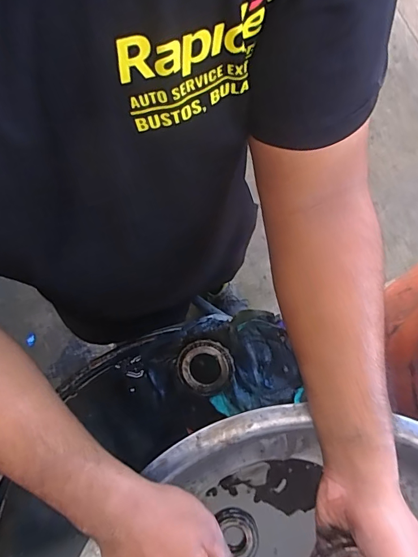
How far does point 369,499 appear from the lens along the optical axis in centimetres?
31.9

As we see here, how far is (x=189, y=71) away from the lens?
21.3cm

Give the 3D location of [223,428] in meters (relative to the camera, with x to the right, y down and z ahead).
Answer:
(0.015, 0.147, 0.403)

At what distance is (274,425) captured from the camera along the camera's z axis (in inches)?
15.77

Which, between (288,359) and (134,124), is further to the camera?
(288,359)

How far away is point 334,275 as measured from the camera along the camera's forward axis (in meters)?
0.327

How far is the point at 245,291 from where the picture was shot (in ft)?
4.774

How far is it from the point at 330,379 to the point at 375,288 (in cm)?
8.3

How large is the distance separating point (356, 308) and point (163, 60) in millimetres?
229

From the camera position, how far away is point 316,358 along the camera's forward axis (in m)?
0.340

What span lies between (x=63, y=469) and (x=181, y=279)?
0.220 metres

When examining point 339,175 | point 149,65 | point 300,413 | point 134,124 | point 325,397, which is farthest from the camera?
point 300,413

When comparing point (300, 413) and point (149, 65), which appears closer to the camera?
point (149, 65)

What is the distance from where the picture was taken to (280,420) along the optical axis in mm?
399

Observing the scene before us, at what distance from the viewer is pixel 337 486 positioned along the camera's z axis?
13.51 inches

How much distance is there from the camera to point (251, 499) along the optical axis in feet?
2.036

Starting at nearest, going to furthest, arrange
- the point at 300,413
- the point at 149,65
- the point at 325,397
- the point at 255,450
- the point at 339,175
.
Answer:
the point at 149,65 → the point at 339,175 → the point at 325,397 → the point at 300,413 → the point at 255,450

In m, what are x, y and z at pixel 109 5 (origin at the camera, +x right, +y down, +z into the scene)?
(-0.043, -0.118, 0.179)

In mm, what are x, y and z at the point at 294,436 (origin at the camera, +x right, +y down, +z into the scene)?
(101, 187, 484)

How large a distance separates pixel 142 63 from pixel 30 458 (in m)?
0.286

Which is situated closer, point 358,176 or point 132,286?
point 358,176

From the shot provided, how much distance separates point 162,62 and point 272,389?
42.2cm

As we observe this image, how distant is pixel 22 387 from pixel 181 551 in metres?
0.178
